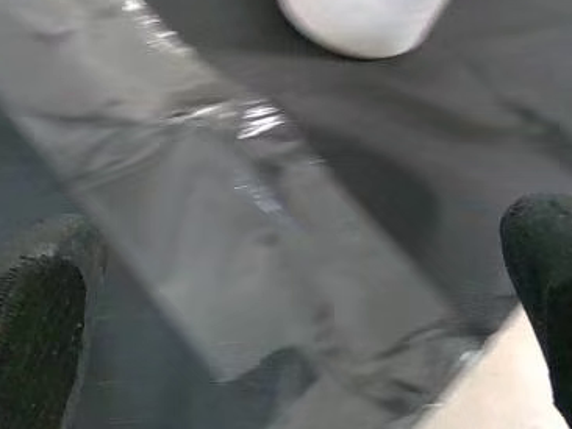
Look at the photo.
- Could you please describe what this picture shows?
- A blurry close-up shows a shiny grey strip of plastic-like material lying diagonally across a dark surface, with a white rounded object at the top and dark gripper fingers at both sides.
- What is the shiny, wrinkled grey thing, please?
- It looks like a strip or sheet of thin plastic, though its exact purpose isn't clear.
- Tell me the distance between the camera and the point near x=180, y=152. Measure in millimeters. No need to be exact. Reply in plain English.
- Measured from the camera, the point near x=180, y=152 is 203 mm away.
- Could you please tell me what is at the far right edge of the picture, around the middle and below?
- A dark gripper finger
